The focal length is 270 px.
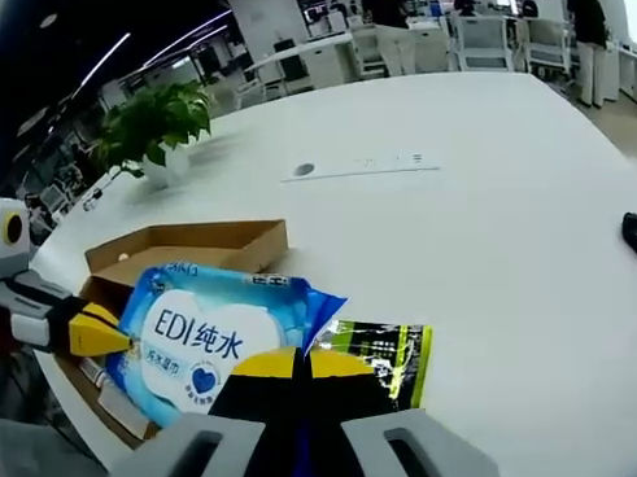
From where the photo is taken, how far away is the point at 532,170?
1.079 feet

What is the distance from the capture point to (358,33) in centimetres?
225.6

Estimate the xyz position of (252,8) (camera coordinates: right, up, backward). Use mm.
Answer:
(-1240, 4562, -3874)

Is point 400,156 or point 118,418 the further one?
point 400,156

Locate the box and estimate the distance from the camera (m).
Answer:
(191,241), 0.416 m

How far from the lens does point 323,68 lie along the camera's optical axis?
266.4 centimetres

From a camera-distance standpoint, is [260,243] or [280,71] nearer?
[260,243]

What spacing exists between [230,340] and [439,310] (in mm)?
202

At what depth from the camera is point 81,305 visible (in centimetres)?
15.1

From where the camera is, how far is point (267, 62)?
9.884 ft

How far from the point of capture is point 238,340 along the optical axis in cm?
13.8

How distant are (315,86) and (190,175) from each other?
8.959 feet

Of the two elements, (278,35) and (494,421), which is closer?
(494,421)

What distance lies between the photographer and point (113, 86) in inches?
163.54

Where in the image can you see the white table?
[509,232]

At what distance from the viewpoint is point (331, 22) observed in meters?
3.980

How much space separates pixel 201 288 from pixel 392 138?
1.541ft

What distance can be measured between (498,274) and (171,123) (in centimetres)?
74.2

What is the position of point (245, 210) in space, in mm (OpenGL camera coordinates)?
(-130, 50, -476)

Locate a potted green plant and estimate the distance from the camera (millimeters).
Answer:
(152, 128), 555 millimeters
